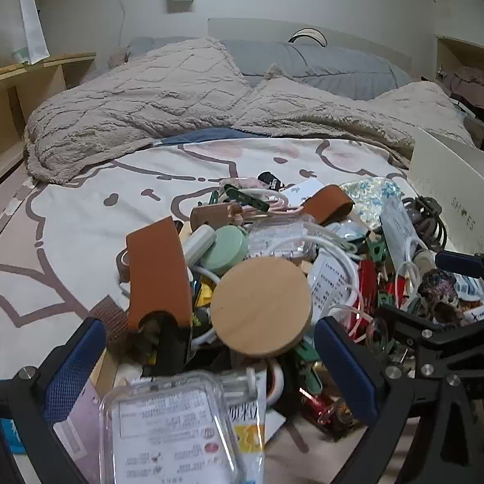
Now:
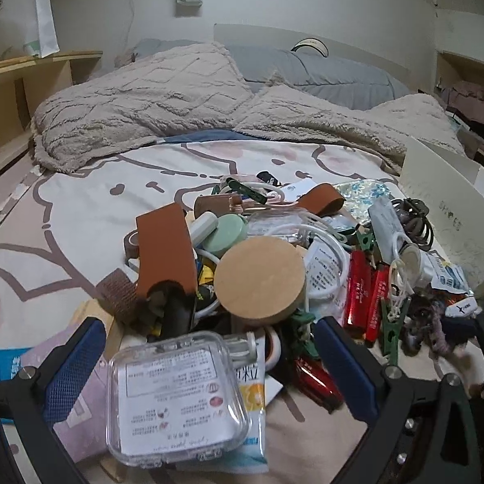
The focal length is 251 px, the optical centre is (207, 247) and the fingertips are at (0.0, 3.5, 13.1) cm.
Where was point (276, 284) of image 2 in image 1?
[278, 313]
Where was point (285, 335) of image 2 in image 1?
[289, 366]
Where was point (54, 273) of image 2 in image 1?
[47, 297]
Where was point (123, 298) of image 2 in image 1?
[114, 329]
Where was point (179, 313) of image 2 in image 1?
[173, 345]
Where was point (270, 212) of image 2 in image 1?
[273, 220]
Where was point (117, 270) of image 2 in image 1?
[107, 298]
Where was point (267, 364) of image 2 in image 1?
[268, 400]
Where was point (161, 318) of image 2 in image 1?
[157, 346]
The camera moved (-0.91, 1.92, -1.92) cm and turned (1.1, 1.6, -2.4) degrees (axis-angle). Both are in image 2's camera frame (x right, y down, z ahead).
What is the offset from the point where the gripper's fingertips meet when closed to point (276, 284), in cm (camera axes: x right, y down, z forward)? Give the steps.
In image 1: (278, 313)
Lens distortion: too large to triangulate
Depth by eye ≈ 16.0 cm
Right of the camera = (x - centre x) * depth / focal length = (276 - 207) * 16.0 / 251 = 4.4 cm
Down from the camera = (y - centre y) * depth / focal length = (284 - 247) * 16.0 / 251 = 2.4 cm
From the fingertips = (right, down, depth) - fingertips = (4.4, 2.4, 16.0) - (0.0, 3.5, 13.1) = (4.4, -1.1, 2.9) cm
Would closing now pinch that exact spot? no
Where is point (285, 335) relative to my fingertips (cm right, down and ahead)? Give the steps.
In image 1: (289, 366)
Lens distortion: too large to triangulate
Depth by eye ≈ 16.1 cm
Right of the camera ≈ 5.4 cm
Down from the camera ≈ 6.1 cm
From the fingertips = (right, down, depth) - fingertips = (5.4, 6.1, 16.1) - (0.0, 3.5, 13.1) = (5.4, 2.6, 3.0) cm
Would closing now pinch that exact spot? no
